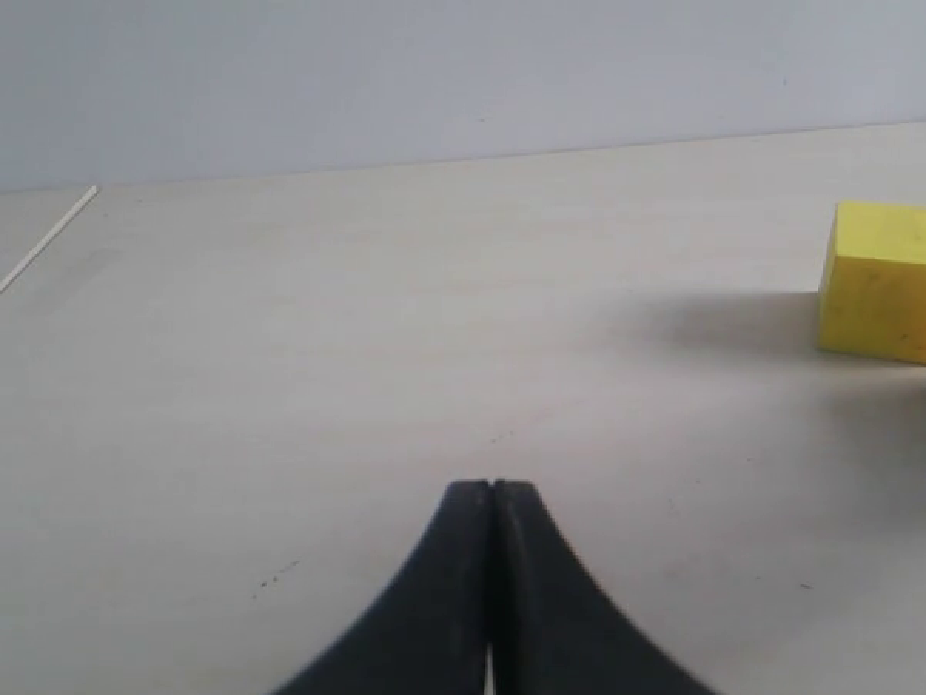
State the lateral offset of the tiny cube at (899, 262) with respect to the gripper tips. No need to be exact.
19 cm right
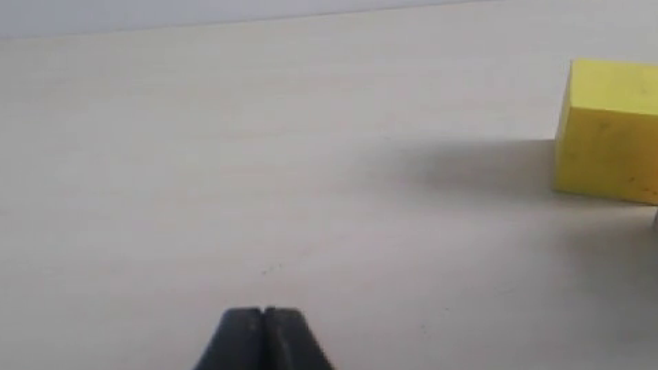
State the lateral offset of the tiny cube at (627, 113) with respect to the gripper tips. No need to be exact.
19 cm right
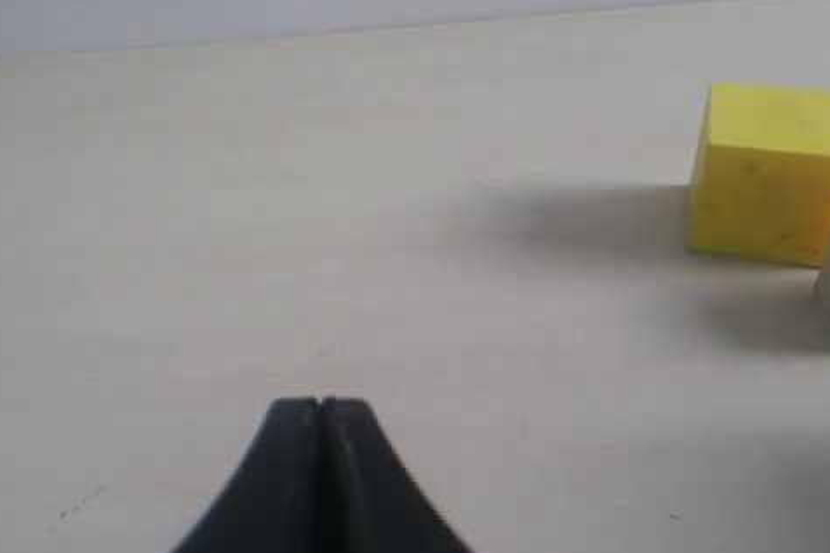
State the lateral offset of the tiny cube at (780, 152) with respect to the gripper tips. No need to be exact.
19 cm right
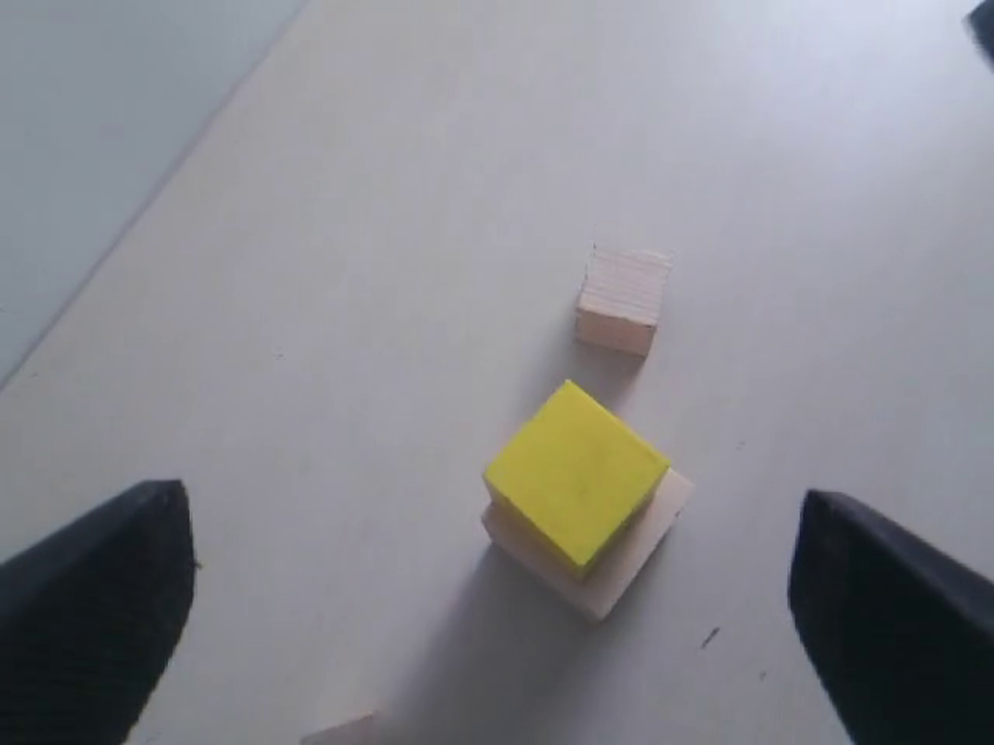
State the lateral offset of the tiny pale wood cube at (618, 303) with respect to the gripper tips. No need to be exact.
7 cm right
